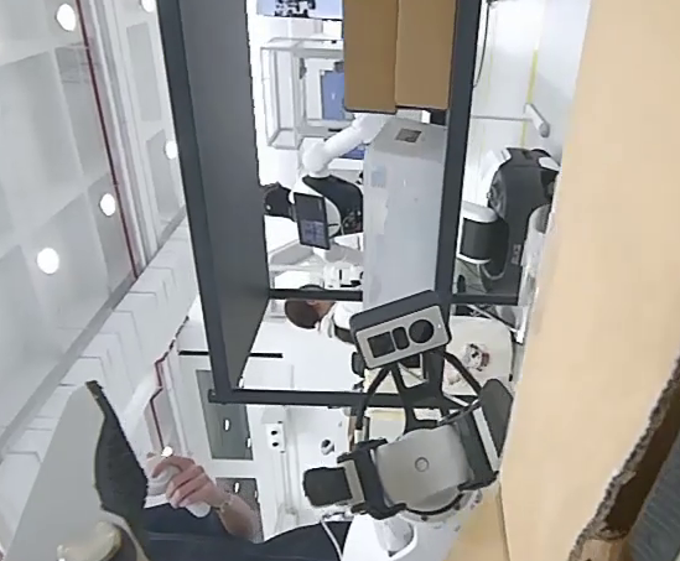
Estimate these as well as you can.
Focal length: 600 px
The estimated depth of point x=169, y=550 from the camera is 104 cm.
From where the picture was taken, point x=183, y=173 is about 75 cm away.
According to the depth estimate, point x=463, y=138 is 68 cm from the camera.
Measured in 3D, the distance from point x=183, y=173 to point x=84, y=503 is 68 cm.
